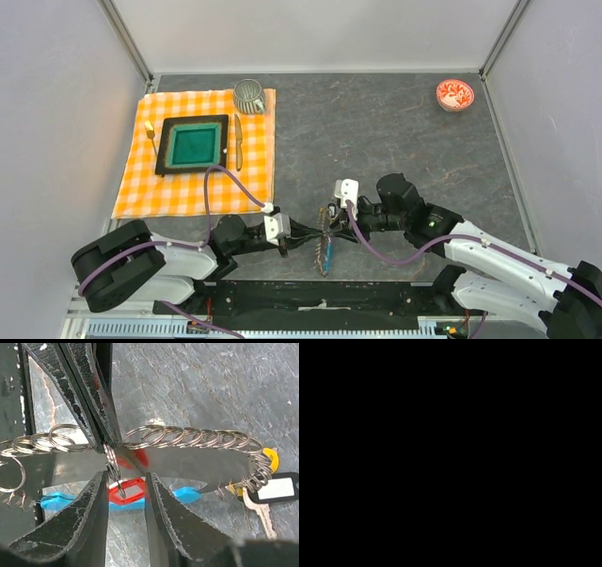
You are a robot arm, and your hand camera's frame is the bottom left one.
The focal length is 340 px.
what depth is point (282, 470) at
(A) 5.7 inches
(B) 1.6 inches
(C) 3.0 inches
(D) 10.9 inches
(D)
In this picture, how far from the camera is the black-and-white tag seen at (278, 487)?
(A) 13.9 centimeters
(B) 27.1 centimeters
(B)
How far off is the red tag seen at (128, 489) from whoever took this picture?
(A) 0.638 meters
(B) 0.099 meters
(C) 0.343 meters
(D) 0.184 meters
(D)
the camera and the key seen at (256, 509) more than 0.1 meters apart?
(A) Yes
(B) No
(A)
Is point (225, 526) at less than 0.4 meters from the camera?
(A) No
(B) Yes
(B)
